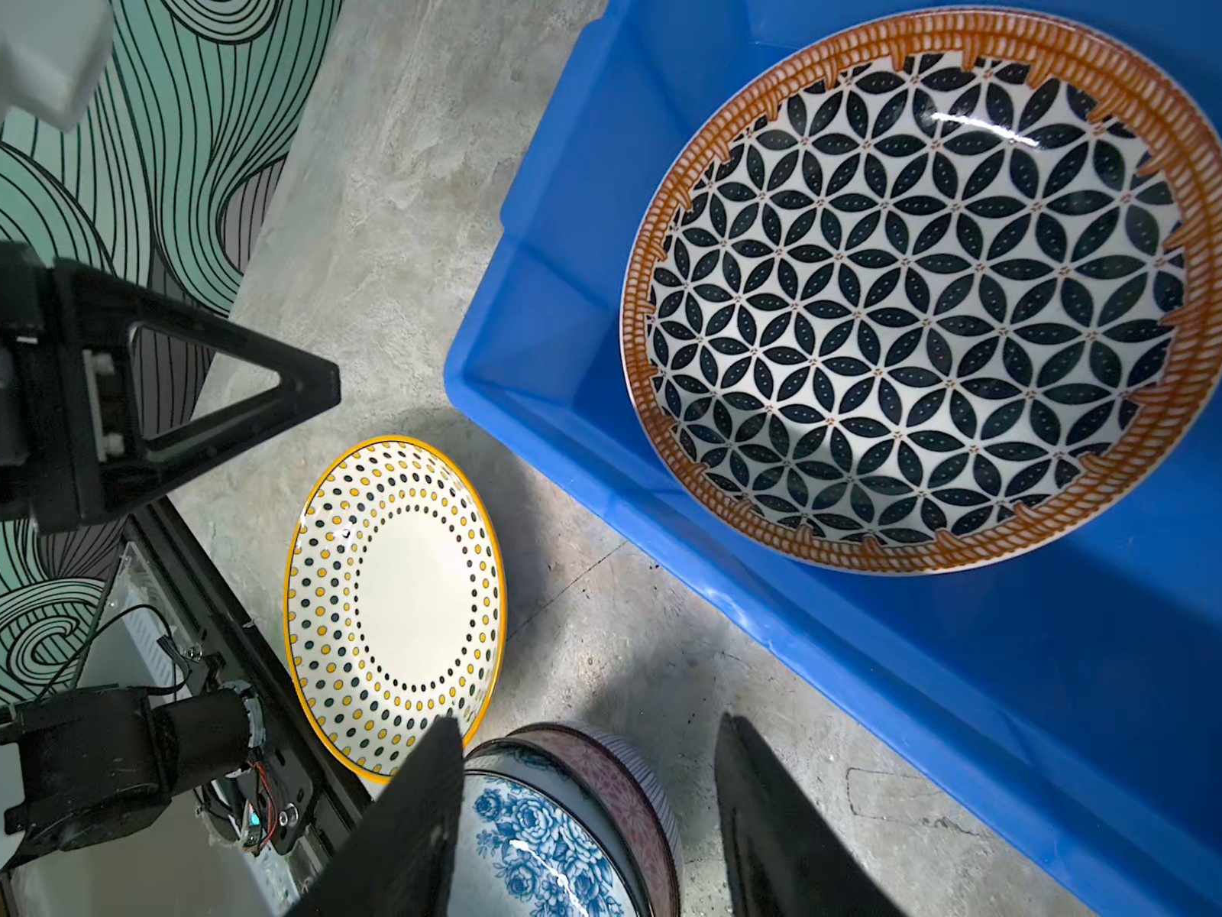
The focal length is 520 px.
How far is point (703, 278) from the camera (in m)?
0.252
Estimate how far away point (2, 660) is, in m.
0.564
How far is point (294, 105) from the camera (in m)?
0.535
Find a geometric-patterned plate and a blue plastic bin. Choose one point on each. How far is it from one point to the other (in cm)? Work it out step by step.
Geometric-patterned plate: at (934, 297), depth ≈ 21.4 cm
Blue plastic bin: at (1081, 679), depth ≈ 19.5 cm
Offset in the image plane ≈ 14.7 cm
Depth offset = 21.4 - 19.5 = 1.9 cm
Distance = √(offset in the image plane² + depth offset²) = √(14.7² + 1.9²) = 14.8 cm
